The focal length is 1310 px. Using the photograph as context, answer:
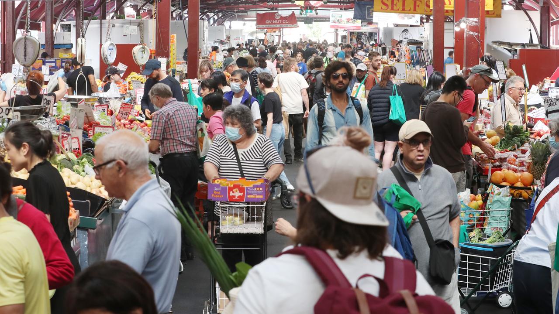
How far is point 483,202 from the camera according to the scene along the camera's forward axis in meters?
13.2

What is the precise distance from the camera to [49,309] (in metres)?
5.29

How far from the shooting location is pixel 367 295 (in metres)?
3.15

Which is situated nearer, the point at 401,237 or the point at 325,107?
the point at 401,237

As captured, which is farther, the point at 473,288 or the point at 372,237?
the point at 473,288

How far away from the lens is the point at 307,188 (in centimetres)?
340

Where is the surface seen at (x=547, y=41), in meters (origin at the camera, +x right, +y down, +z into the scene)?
(11.55, -4.97, 56.37)

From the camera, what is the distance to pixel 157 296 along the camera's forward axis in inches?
204

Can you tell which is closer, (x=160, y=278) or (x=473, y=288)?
(x=160, y=278)

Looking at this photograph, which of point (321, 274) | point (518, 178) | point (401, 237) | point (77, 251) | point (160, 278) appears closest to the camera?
point (321, 274)

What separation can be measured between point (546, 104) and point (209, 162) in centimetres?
529

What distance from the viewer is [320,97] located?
23.3 metres

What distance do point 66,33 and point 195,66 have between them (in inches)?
591

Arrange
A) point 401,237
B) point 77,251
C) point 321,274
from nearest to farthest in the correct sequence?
point 321,274 → point 401,237 → point 77,251

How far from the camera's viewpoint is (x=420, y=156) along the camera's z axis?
7242 millimetres

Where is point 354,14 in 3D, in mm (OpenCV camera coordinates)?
(3992, -7624, 69812)

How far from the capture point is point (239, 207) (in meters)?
10.1

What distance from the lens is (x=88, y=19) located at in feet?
161

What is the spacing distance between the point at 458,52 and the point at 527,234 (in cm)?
2543

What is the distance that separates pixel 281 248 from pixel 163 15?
18514mm

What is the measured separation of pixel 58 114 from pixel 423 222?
11.3m

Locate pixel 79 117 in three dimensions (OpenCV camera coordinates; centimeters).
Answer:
(-207, -41, 1357)

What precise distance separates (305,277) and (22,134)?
4.51 meters
